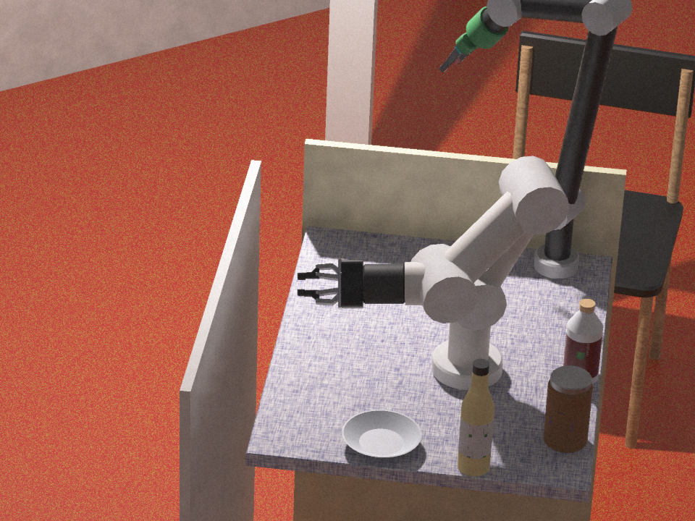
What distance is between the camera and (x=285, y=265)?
728.5 cm

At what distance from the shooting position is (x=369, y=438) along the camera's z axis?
5.202 meters

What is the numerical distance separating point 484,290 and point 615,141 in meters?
2.714

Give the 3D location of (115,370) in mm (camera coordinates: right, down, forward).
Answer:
(-568, 268, 6870)

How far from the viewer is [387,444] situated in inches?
204.31

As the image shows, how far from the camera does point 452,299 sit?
5.140 metres

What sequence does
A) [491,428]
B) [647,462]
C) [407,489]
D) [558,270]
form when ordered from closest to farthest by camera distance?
1. [491,428]
2. [558,270]
3. [407,489]
4. [647,462]

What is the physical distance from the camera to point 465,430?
5.080 m

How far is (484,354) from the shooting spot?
5.348m

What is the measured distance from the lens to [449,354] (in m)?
5.364

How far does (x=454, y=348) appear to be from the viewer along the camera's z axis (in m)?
5.340

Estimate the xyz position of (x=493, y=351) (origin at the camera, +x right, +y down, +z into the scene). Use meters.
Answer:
(0.280, 0.175, 5.400)

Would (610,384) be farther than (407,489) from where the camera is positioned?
Yes

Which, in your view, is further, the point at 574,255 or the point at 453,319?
the point at 574,255

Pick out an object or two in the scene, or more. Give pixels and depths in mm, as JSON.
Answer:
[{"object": "plate", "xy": [381, 433], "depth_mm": 5217}]

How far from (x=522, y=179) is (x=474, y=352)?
1.207 feet

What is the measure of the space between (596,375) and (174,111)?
2803mm

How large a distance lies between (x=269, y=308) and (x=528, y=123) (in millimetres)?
1201
